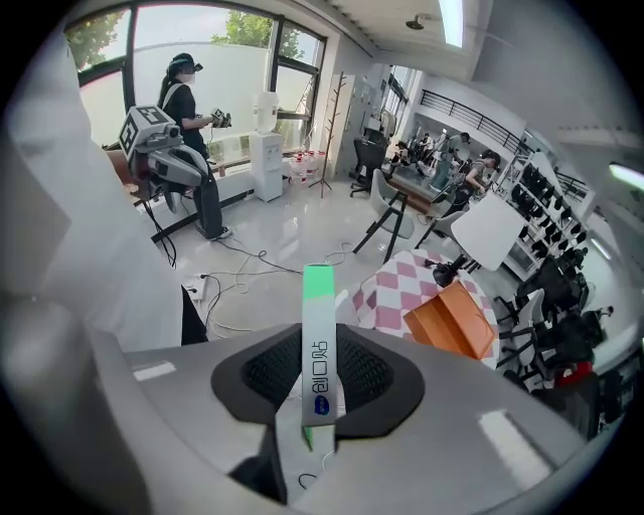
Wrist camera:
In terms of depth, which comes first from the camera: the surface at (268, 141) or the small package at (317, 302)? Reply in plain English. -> In this photo, of the surface at (268, 141) and the small package at (317, 302), the one closer to the camera is the small package at (317, 302).
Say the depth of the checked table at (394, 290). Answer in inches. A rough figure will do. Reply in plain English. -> From where the picture was taken, the checked table at (394, 290) is about 18 in away.
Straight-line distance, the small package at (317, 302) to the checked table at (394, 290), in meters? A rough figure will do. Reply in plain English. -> As the crow flies, the small package at (317, 302) to the checked table at (394, 290) is 0.45 m.
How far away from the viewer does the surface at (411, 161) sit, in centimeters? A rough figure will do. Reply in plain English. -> The distance between the lens and the surface at (411, 161) is 357 cm.
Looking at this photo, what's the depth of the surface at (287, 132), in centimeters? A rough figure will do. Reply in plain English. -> The depth of the surface at (287, 132) is 243 cm.
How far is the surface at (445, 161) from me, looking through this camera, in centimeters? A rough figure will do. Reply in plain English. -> The camera is separated from the surface at (445, 161) by 257 cm.
